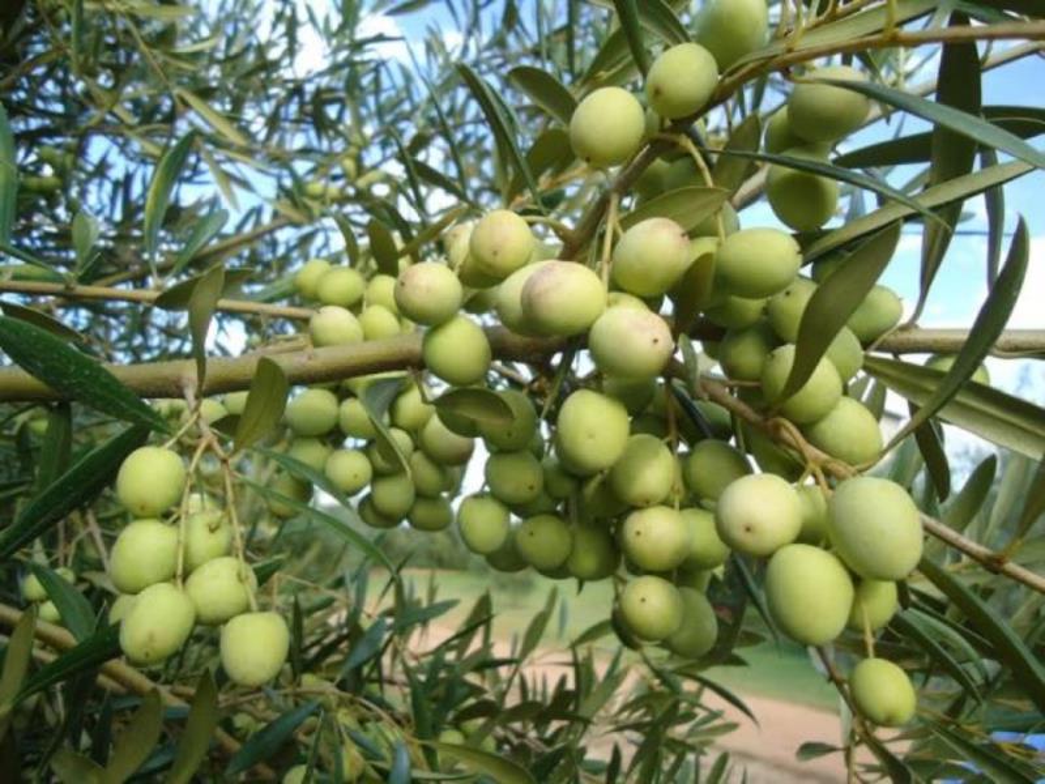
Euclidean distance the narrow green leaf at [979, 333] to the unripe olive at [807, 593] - 6.9 centimetres
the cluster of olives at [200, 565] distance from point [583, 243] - 12.7 centimetres
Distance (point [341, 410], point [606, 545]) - 9.6 centimetres
